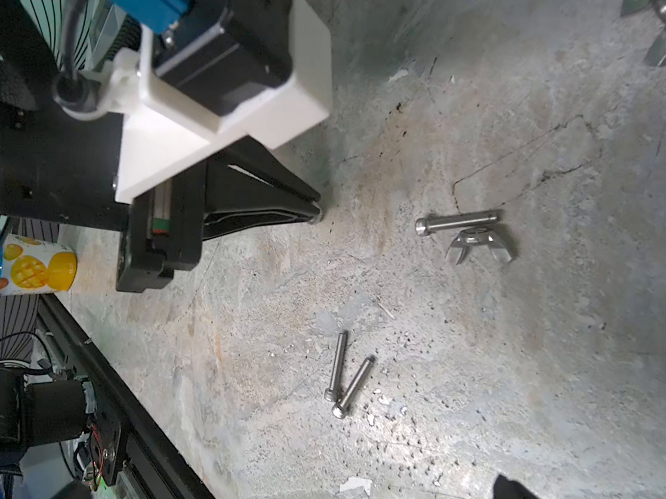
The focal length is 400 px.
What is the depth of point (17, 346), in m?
0.701
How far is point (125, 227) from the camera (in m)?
0.180
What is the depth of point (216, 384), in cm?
31.0
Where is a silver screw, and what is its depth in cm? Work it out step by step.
Location: (341, 405)
Endpoints: (336, 416), (369, 355)
Size in the image = √((369 - 336)² + (416 - 355)²) = 69 px
True size ≈ 3.6 cm
Depth = focal length × true size / size in the image = 400 × 3.6 / 69 = 20.9 cm
